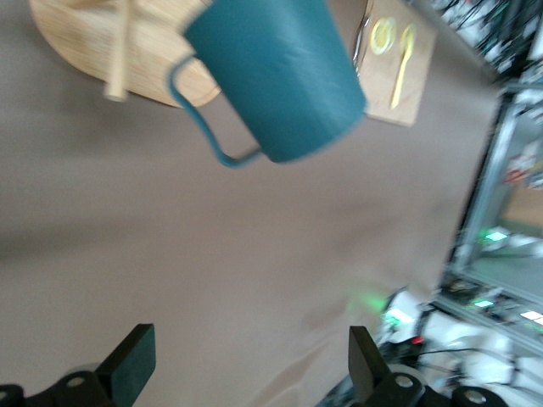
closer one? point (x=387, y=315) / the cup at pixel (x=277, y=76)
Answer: cup at pixel (x=277, y=76)
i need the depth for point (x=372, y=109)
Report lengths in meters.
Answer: 0.718
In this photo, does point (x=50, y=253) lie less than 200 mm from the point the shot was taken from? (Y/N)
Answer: N.
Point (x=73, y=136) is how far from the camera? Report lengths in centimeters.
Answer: 33.8
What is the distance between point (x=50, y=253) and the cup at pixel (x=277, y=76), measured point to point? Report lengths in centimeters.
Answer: 32.9
